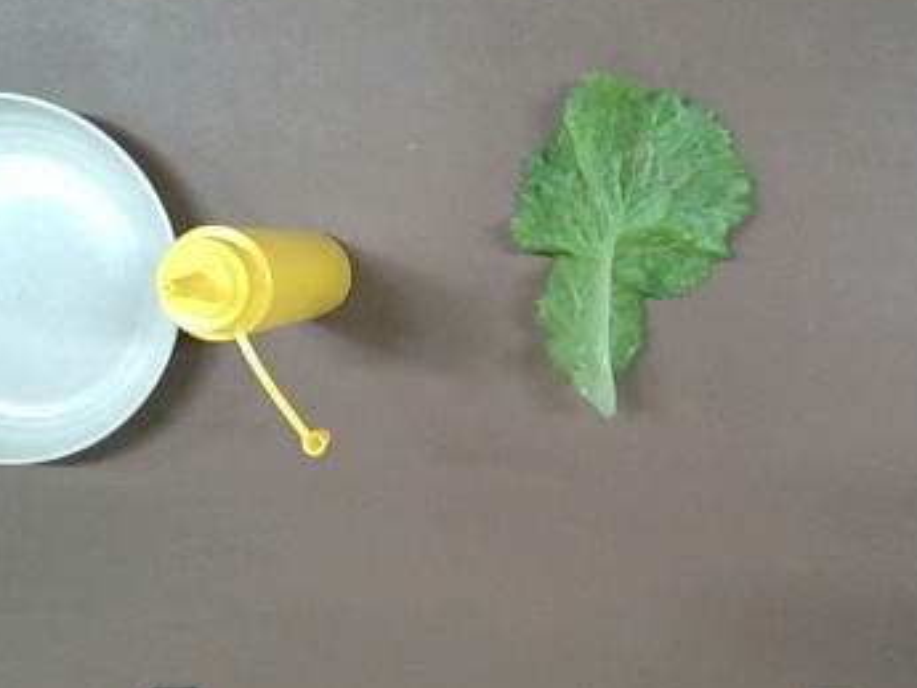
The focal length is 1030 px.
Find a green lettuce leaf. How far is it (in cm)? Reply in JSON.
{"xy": [636, 195], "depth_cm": 53.4}
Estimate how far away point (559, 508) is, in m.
0.572
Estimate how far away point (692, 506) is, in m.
0.569
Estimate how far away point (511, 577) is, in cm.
57.7
